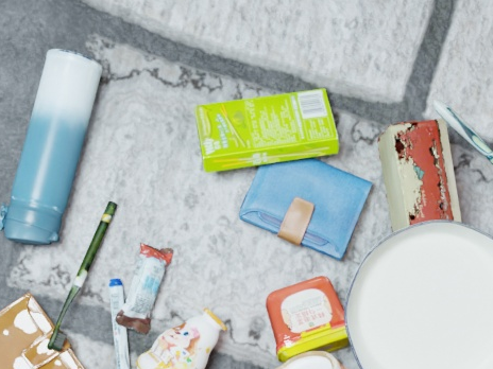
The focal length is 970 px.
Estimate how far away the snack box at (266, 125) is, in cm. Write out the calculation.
Edge pixels: (198, 139), (335, 120)
Real span parallel to the image plane ≈ 15.8 cm
Apparent span = sqrt((335 - 198)^2 + (139 - 120)^2) = 138 px
Distance from the camera = focal length * real span / apparent span = 970 * 15.8 / 138 = 111.1 cm
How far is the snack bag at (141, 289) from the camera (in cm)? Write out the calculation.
Edge pixels: (157, 248), (131, 329)
Real span parallel to the image plane ≈ 9.8 cm
Apparent span = sqrt((157 - 131)^2 + (329 - 248)^2) = 85 px
Distance from the camera = focal length * real span / apparent span = 970 * 9.8 / 85 = 111.8 cm
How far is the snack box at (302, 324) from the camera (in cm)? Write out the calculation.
Edge pixels: (319, 276), (336, 350)
Real span parallel to the image plane ≈ 8.7 cm
Apparent span = sqrt((336 - 319)^2 + (350 - 276)^2) = 76 px
Distance from the camera = focal length * real span / apparent span = 970 * 8.7 / 76 = 111.0 cm
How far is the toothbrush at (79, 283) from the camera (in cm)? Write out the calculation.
Edge pixels: (111, 202), (52, 349)
Real span parallel to the image plane ≈ 18.1 cm
Apparent span = sqrt((111 - 52)^2 + (349 - 202)^2) = 158 px
Distance from the camera = focal length * real span / apparent span = 970 * 18.1 / 158 = 111.1 cm
